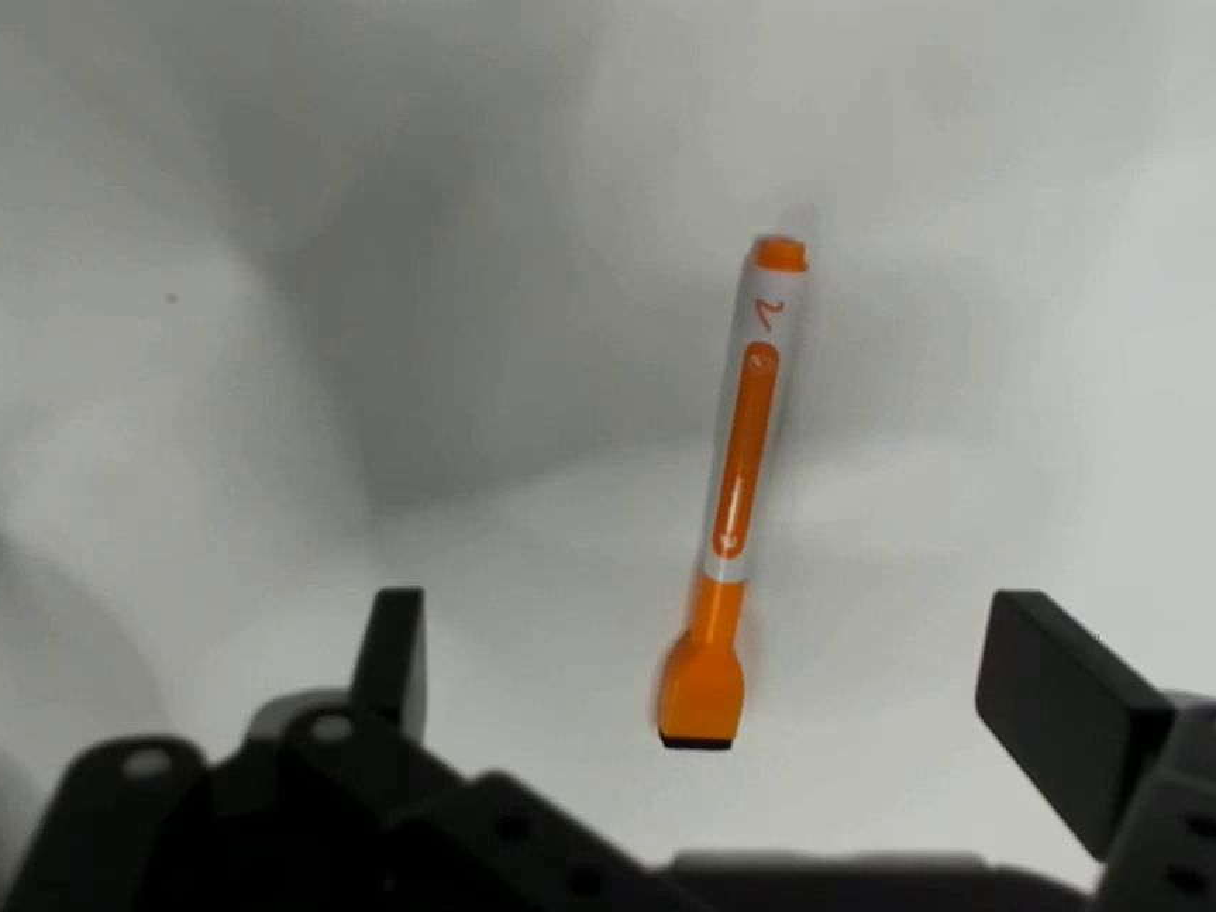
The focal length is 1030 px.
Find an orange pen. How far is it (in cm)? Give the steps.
Pixel: (702, 678)
Opposite edges: (693, 747), (771, 236)
Apparent size = sqrt((771 - 693)^2 + (747 - 236)^2) = 517 px
Actual size ≈ 12.3 cm
Distance = focal length * actual size / apparent size = 1030 * 12.3 / 517 = 24.5 cm
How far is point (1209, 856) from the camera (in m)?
0.088
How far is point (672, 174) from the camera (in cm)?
20.3
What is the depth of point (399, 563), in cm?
23.9
